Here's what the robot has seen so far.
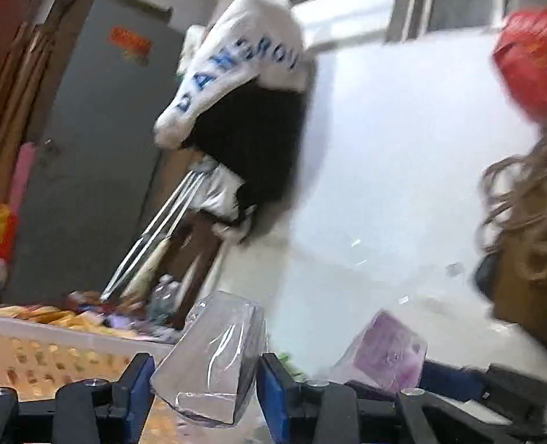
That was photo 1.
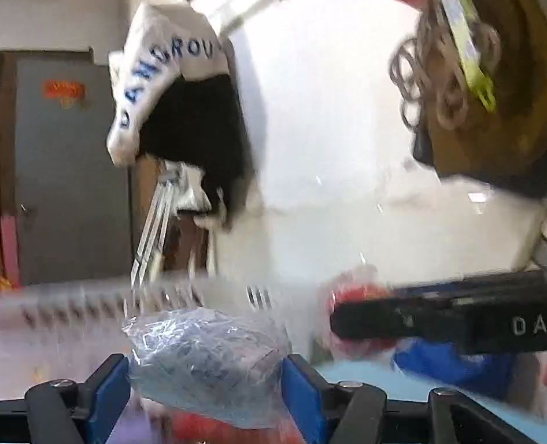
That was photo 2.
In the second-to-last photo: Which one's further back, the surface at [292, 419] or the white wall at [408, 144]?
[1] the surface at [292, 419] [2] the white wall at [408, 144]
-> 2
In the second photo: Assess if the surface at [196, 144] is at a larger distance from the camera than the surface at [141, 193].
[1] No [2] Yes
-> 1
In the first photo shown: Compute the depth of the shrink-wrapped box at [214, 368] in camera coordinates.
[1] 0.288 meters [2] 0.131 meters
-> 2
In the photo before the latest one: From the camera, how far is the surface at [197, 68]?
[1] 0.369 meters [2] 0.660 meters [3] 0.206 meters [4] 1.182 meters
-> 4
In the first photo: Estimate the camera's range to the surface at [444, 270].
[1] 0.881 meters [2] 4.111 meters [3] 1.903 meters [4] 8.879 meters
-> 1
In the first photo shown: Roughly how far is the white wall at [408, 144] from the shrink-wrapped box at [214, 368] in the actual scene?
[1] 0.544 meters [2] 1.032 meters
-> 2
